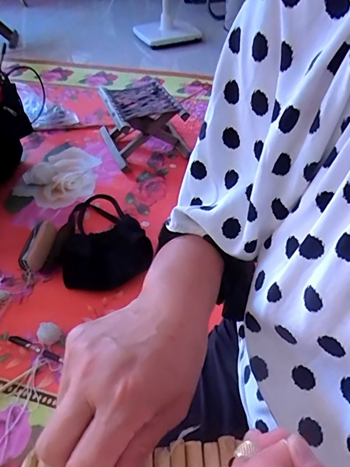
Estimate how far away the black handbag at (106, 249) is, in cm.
95.4
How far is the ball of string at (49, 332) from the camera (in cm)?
77.2
